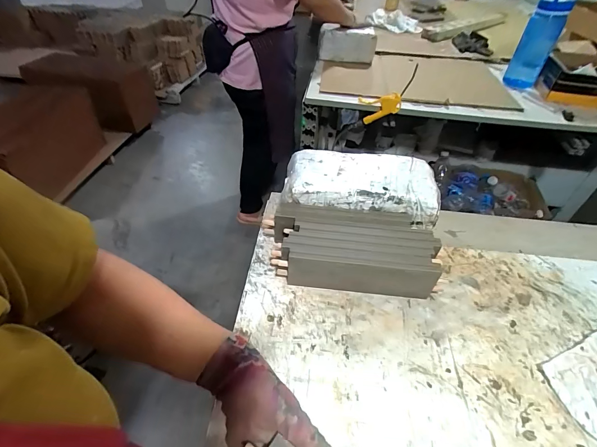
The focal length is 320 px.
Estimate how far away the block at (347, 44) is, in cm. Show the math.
Edge pixels: (318, 41), (376, 46)
Actual span ≈ 21.7 cm
Span in the image = √((376 - 318)² + (46 - 41)²) = 58 px
Depth = focal length × actual span / span in the image = 320 × 21.7 / 58 = 119.7 cm
